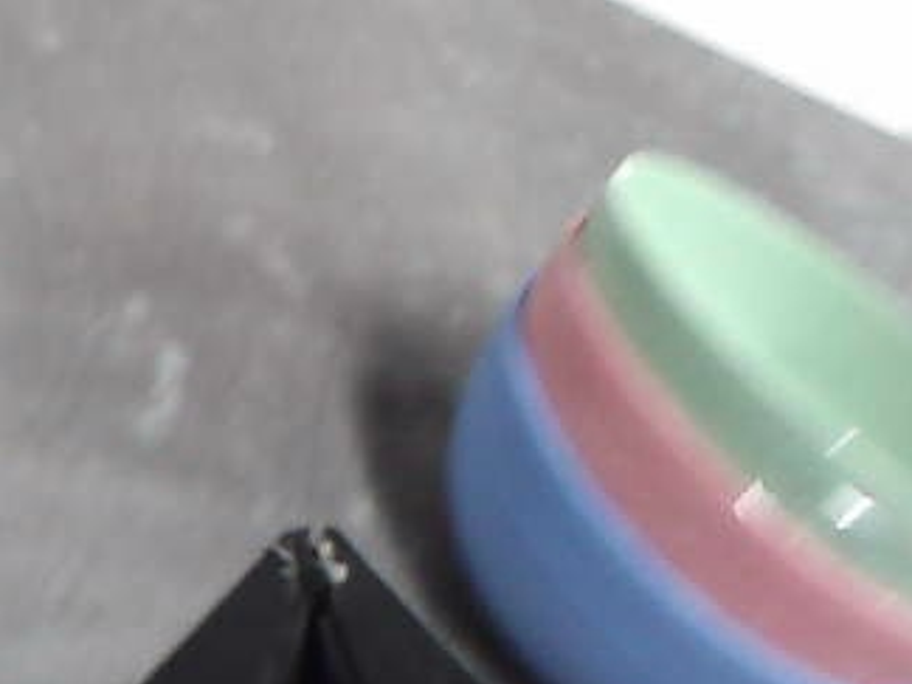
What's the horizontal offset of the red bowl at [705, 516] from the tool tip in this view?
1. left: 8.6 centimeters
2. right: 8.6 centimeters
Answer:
2. right: 8.6 centimeters
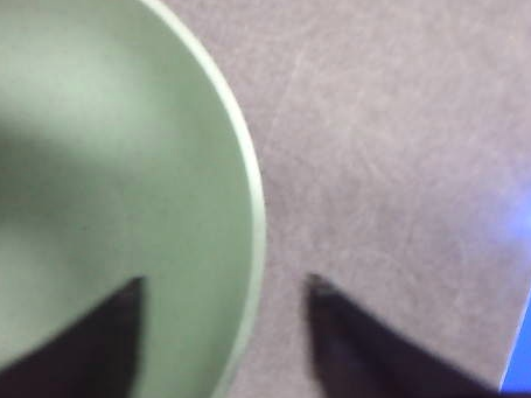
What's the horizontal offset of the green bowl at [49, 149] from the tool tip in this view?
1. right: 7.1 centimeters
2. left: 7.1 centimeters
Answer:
2. left: 7.1 centimeters
